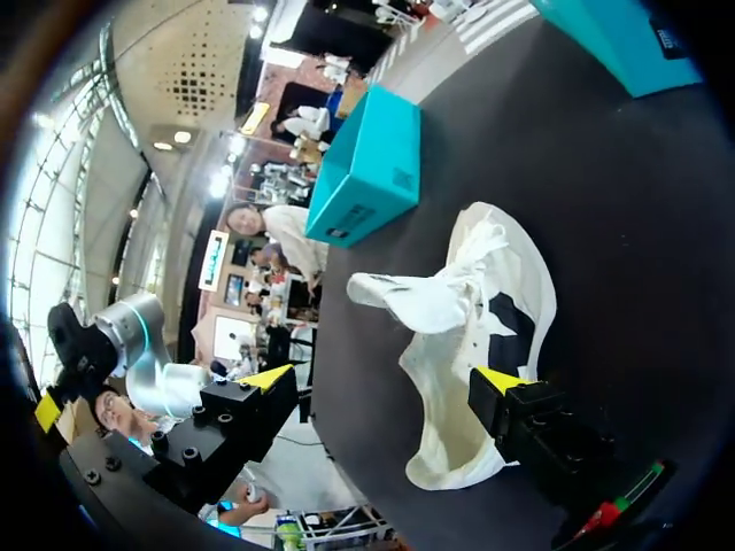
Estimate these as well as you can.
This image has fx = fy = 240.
Query: Which is at less depth: the shoe at [459, 287] or the spot at pixel [318, 149]?
Result: the shoe at [459, 287]
Query: Which is at less depth: the spot at pixel [224, 247] or the spot at pixel [391, 490]?
Result: the spot at pixel [391, 490]
Query: Which is at less depth: the spot at pixel [402, 427] or the spot at pixel [332, 96]?
Result: the spot at pixel [402, 427]
Query: Which is at less depth: the spot at pixel [295, 171] or the spot at pixel [224, 398]?
Result: the spot at pixel [224, 398]
